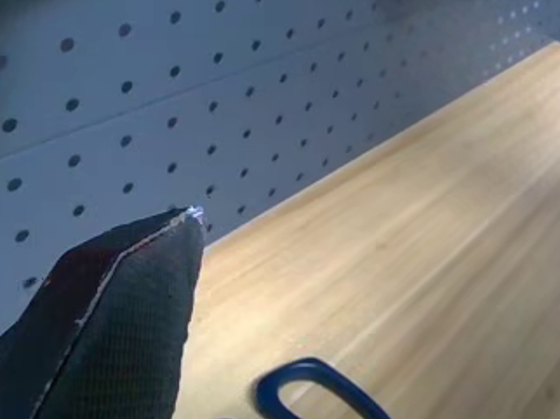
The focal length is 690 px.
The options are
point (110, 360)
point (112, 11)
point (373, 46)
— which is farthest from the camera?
point (373, 46)

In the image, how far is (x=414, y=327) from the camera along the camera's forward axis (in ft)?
1.160

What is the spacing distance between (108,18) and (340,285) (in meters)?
0.187

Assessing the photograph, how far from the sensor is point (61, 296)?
0.248ft

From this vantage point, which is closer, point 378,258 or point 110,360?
point 110,360

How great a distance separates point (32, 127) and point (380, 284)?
0.652 feet

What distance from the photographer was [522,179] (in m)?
0.466

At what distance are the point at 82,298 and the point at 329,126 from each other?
0.353 m

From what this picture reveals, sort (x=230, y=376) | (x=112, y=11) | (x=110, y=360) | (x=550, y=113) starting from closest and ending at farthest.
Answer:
(x=110, y=360), (x=112, y=11), (x=230, y=376), (x=550, y=113)

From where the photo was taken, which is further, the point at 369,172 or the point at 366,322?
the point at 369,172

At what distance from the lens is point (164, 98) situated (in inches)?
11.78

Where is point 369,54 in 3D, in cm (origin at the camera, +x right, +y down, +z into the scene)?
(5.4, -9.4, 41.1)

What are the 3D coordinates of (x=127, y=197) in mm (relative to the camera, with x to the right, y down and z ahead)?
(-65, -6, 312)

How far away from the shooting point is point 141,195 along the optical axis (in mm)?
318

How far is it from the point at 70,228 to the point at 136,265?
0.732ft

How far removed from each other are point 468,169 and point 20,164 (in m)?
0.306

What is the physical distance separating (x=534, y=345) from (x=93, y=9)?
26.4 cm

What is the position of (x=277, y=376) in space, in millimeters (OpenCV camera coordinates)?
(0, 75, 316)

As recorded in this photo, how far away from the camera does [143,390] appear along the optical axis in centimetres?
8.2

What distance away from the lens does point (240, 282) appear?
0.370m

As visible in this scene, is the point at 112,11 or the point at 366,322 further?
the point at 366,322

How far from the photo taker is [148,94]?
0.291m

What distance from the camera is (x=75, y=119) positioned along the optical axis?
270 mm
